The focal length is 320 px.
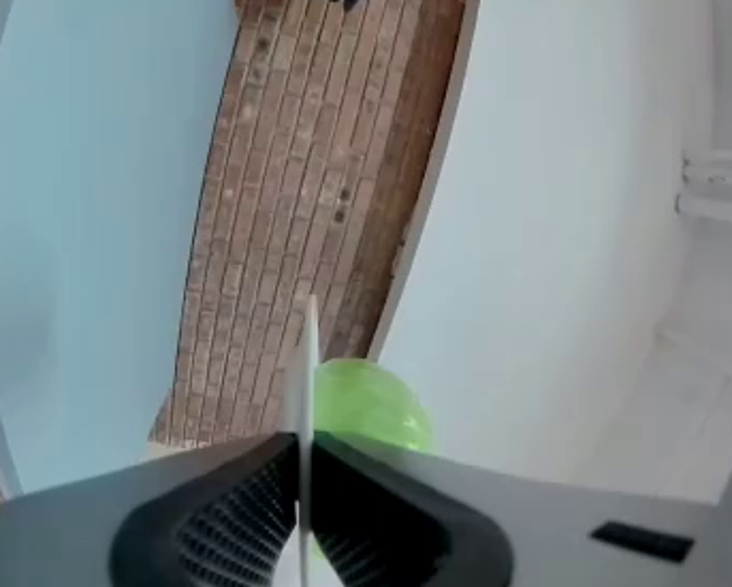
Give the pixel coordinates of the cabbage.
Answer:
[372, 406]

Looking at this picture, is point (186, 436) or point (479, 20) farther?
point (186, 436)

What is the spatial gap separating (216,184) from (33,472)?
0.829 meters

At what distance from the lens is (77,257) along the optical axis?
0.895 ft

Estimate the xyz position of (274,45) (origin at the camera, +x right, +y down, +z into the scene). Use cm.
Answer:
(-23.7, -72.1, 75.9)

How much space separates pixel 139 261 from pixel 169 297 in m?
0.304

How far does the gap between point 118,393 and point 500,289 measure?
1118 mm

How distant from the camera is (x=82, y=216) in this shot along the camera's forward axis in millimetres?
265

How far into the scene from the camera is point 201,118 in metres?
0.645

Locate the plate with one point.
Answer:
(308, 378)

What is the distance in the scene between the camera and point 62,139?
19.5 cm

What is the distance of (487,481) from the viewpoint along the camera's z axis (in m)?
0.076

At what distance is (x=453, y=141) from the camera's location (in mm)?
878

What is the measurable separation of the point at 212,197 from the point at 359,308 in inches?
23.76

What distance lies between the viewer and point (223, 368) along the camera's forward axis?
40.95 inches

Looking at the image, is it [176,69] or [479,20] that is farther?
[479,20]

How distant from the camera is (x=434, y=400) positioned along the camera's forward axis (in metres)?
1.180

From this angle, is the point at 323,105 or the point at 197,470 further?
the point at 323,105

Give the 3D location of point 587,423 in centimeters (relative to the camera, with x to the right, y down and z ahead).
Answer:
(122.4, 69.9, 158.5)
